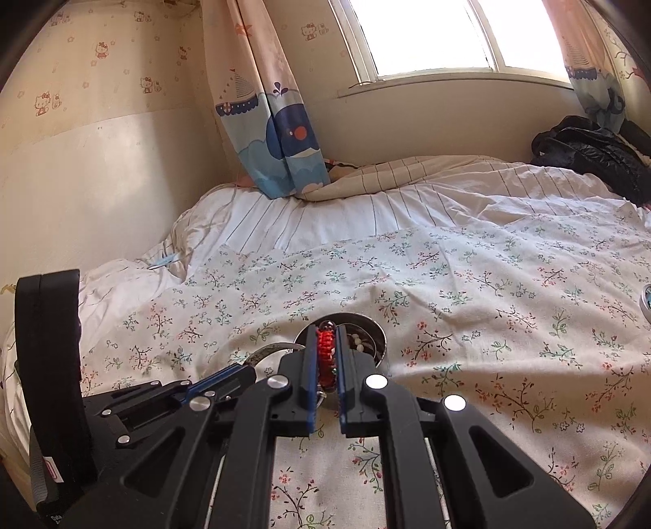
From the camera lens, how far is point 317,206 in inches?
33.57

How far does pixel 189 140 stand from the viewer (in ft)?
3.026

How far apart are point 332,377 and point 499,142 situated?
1.133 meters

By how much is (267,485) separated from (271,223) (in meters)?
0.776

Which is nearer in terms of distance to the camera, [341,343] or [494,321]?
[341,343]

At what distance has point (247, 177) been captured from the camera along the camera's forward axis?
932 mm

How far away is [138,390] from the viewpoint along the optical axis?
123mm

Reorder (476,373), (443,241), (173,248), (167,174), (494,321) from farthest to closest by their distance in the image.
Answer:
1. (167,174)
2. (173,248)
3. (443,241)
4. (494,321)
5. (476,373)

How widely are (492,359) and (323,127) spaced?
3.503 ft

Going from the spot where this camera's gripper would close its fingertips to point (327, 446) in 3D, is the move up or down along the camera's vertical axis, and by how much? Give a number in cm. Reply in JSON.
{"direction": "down", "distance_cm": 11.9}

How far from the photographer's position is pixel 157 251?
2.355 ft

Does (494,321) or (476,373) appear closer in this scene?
(476,373)

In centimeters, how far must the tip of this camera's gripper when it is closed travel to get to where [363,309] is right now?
20.1

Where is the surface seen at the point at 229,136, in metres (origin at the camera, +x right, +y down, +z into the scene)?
(-0.394, -0.552, 0.853)

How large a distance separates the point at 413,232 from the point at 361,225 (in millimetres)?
168

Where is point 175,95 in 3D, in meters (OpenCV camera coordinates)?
(-0.718, -0.845, 0.796)

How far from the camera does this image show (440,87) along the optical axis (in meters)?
0.734

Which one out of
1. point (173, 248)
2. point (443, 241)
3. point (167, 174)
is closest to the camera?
point (443, 241)

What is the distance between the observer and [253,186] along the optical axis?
0.926 meters

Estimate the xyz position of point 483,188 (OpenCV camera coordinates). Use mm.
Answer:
(442, -238, 576)

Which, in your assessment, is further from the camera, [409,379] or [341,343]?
[409,379]

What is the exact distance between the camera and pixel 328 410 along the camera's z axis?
226 mm

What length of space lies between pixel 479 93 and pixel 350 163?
2.222 feet

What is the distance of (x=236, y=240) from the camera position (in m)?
0.696

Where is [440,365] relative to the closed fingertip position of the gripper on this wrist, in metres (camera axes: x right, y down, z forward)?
(0.110, 0.054, 0.086)

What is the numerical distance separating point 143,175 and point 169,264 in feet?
1.420

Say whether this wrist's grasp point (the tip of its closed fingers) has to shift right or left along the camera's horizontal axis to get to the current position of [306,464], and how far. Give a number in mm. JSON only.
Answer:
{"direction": "left", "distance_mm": 19}
